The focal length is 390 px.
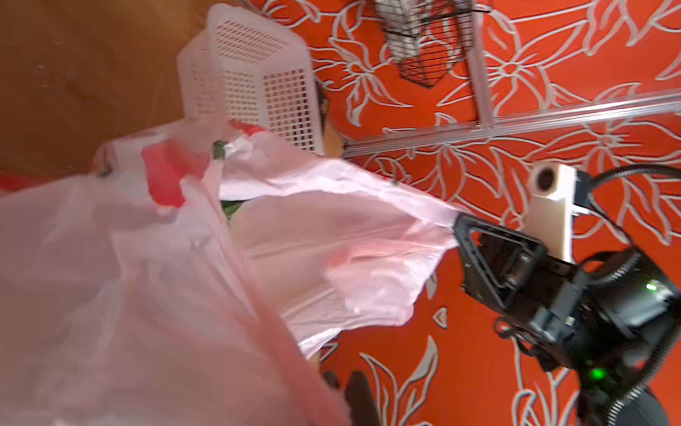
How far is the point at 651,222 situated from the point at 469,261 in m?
0.669

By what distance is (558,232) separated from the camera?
34.0cm

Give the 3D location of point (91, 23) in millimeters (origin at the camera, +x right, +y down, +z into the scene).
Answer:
(-287, -205, 427)

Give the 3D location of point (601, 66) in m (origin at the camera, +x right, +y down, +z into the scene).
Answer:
(0.522, -0.276, 0.745)

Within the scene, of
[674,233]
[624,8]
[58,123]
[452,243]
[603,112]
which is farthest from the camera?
[603,112]

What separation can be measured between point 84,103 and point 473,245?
1.403ft

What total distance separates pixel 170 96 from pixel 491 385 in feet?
2.444

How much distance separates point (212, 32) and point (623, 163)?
84.4cm

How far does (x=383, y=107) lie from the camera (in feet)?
3.133

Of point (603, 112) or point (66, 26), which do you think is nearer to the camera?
point (66, 26)

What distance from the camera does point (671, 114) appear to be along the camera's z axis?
80.0 cm

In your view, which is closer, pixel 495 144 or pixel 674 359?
pixel 674 359

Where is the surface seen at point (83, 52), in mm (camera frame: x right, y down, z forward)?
(-288, -170, 419)

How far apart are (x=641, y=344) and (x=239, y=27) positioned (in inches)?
22.14

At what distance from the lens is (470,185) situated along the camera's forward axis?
37.08 inches

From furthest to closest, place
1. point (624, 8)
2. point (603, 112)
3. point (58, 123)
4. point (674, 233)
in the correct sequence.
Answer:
point (603, 112) → point (674, 233) → point (624, 8) → point (58, 123)

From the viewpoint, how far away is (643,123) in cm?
81.9

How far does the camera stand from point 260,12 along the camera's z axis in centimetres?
73.1

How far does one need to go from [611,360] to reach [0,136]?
58.0cm

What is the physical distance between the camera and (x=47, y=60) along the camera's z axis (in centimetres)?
38.6

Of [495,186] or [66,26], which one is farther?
[495,186]

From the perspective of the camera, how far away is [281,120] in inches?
27.88

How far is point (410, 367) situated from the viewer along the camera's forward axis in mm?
862
